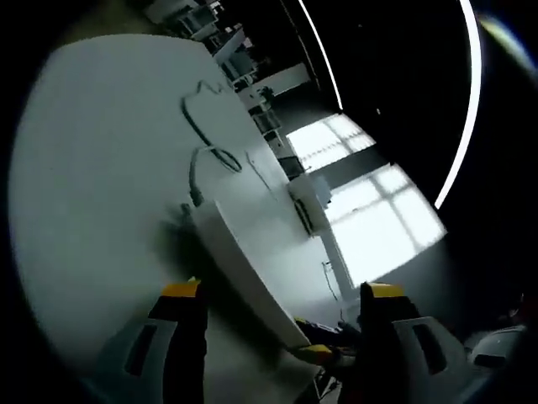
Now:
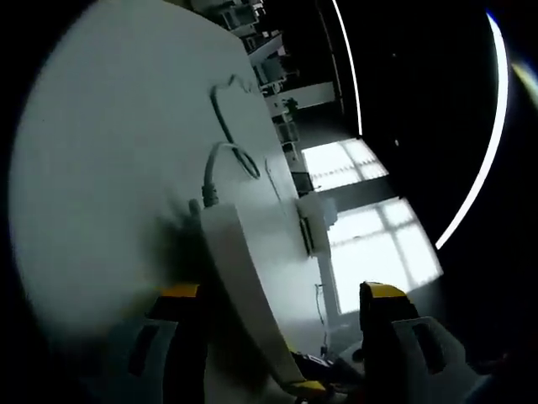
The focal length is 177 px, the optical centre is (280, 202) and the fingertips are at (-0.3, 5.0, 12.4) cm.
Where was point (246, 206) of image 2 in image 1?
[236, 200]
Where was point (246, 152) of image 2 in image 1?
[225, 150]
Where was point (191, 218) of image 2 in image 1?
[185, 218]
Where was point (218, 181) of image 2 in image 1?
[202, 183]
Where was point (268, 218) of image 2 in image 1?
[260, 207]
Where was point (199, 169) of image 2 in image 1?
[184, 175]
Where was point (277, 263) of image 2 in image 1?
[277, 250]
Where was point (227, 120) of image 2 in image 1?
[201, 126]
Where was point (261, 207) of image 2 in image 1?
[250, 198]
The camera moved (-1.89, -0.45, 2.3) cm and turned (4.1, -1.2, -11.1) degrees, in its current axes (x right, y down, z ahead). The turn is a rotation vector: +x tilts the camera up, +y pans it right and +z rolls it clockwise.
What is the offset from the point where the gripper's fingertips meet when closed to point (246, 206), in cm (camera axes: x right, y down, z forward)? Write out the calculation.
In image 1: (236, 200)
Lens distortion: small
With the camera's turn undone = (236, 200) rotated by (-4.1, 1.2, 11.1) degrees = (240, 205)
Disparity in x = 240 - 246 = -6 px, too small to triangulate
Depth: about 27.6 cm
Right of the camera = (x - centre x) * depth / focal length = (246 - 280) * 27.6 / 177 = -5.3 cm
Down from the camera = (y - centre y) * depth / focal length = (206 - 202) * 27.6 / 177 = 0.6 cm
Offset = (right, down, depth) - fingertips = (-5.3, 0.6, 27.6) - (-0.3, 5.0, 12.4) = (-5.0, -4.4, 15.2) cm
Would closing now pinch that exact spot? no
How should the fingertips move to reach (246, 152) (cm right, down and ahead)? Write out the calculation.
In image 1: (225, 150)
Lens distortion: small
With the camera's turn undone = (225, 150) rotated by (-4.1, 1.2, 11.1) degrees = (240, 155)
Disparity in x = 240 - 246 = -6 px, too small to triangulate
Depth: about 31.6 cm
Right of the camera: about -6.3 cm
Down from the camera: about -9.2 cm
Offset = (right, down, depth) - fingertips = (-6.3, -9.2, 31.6) - (-0.3, 5.0, 12.4) = (-6.0, -14.2, 19.2) cm
Would closing now pinch that exact spot? no
